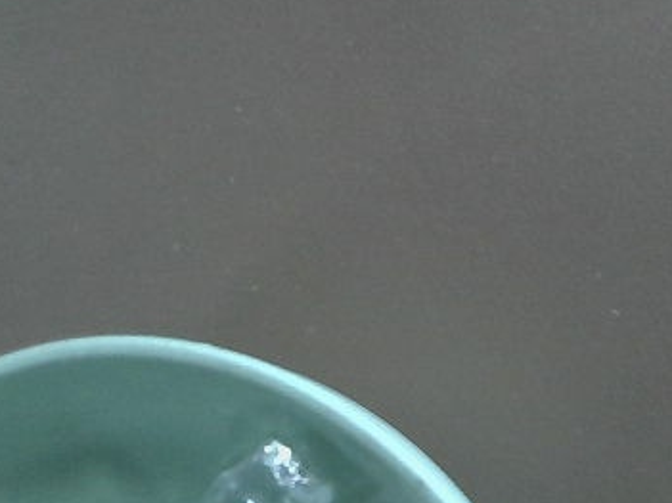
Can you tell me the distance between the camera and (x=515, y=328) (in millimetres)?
174

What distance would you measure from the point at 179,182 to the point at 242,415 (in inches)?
2.09

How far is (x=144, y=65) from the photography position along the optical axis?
20.1cm

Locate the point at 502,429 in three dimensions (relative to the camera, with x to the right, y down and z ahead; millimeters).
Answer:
(33, 35, 174)

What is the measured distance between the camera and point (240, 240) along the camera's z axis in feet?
0.632

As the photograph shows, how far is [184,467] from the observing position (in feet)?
0.607

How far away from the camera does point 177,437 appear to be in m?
0.183

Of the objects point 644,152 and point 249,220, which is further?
point 249,220

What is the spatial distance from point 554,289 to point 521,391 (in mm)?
21

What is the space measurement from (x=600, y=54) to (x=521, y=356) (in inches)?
2.43

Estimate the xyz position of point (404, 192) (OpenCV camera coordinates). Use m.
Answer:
(0.014, -0.012, 0.182)

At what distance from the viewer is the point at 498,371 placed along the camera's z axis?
0.574 feet

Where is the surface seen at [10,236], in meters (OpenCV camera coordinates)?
(-0.075, -0.004, 0.210)

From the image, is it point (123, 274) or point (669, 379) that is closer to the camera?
point (669, 379)

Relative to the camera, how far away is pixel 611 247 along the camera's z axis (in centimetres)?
16.9

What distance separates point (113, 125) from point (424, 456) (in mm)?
100

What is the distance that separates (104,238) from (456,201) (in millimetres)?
80

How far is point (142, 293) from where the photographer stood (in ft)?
0.653

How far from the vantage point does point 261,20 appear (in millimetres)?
193

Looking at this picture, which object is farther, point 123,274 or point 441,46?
point 123,274

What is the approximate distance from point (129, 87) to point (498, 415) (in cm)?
10.9
